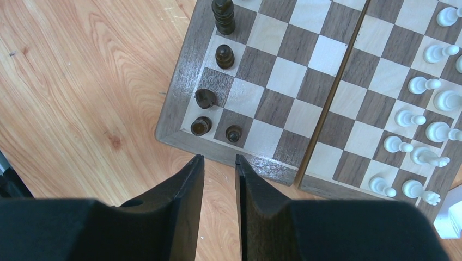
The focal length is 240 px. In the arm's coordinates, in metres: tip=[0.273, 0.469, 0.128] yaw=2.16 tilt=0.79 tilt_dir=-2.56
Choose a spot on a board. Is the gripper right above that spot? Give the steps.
Board: at (287, 42)
Where the gripper would land: (222, 143)
Error right in the image ≈ 0.059 m
Error up in the image ≈ 0.094 m
Image right, in the arm's axes = (cos(yaw), sin(yaw)) = (cos(2.16), sin(2.16)) = (-0.556, 0.831)
Image up, in the arm's axes = (-sin(yaw), cos(yaw)) = (-0.831, -0.556)
Move = error right · image right + error up · image up = 0.059 · (-0.556, 0.831) + 0.094 · (-0.831, -0.556) = (-0.111, -0.003) m
New position = tip + move = (0.273, 0.469) + (-0.111, -0.003) = (0.162, 0.466) m
Length of the move = √((-0.111)² + (-0.003)²) = 0.111 m
Lined up (within 0.02 m)? 0.111 ≥ 0.02, so no
